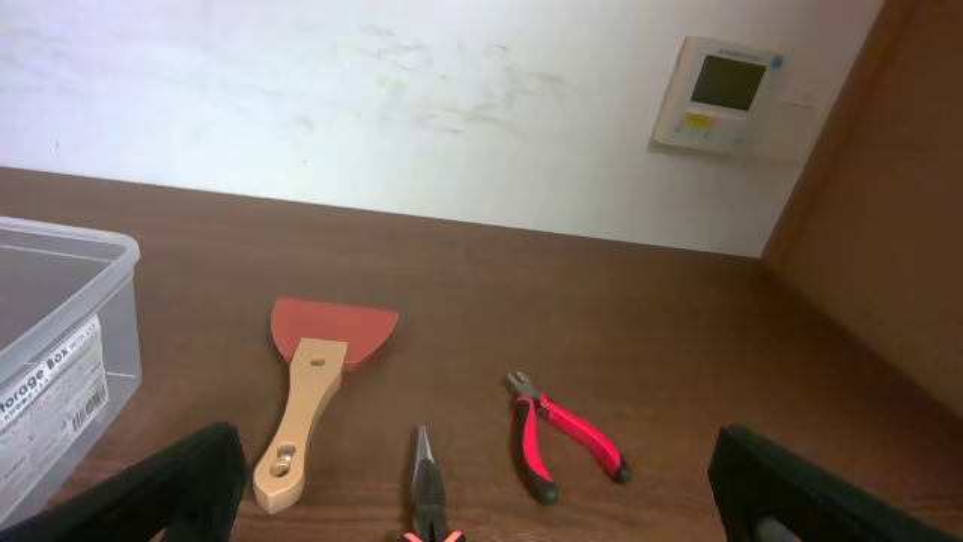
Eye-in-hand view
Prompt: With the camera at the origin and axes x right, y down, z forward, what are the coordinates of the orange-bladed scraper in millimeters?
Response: (-115, 49, 372)

